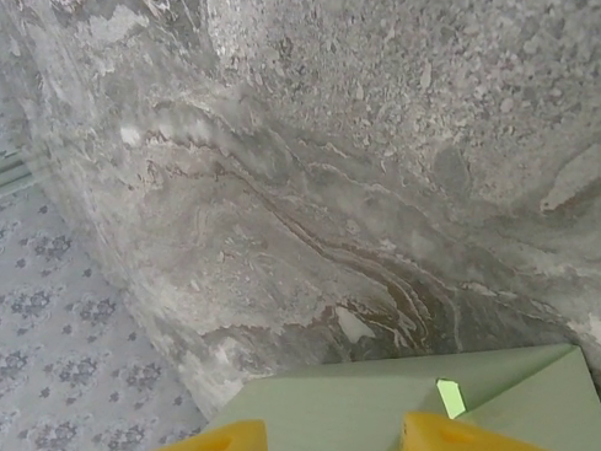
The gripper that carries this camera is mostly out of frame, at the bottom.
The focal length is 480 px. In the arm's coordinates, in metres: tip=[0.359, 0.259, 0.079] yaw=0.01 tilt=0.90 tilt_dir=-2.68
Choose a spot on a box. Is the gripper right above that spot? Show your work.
Box: at (524, 386)
Going straight down, the gripper lands at: (514, 279)
Offset right in the image ≈ 0.018 m
Offset up in the image ≈ -0.010 m
Image right, in the arm's axes = (cos(yaw), sin(yaw)) = (cos(0.01), sin(0.01)) = (1.000, 0.010)
Image up, in the arm's axes = (-sin(yaw), cos(yaw)) = (-0.010, 1.000)
Move = offset right · image right + offset up · image up = 0.018 · (1.000, 0.010) + (-0.010) · (-0.010, 1.000) = (0.018, -0.010) m
Goal = tip + move = (0.359, 0.259) + (0.018, -0.010) = (0.377, 0.249) m
Length of the move = √(0.018² + (-0.010)²) = 0.021 m
Lined up (within 0.02 m)? 0.021 ≥ 0.02, so no
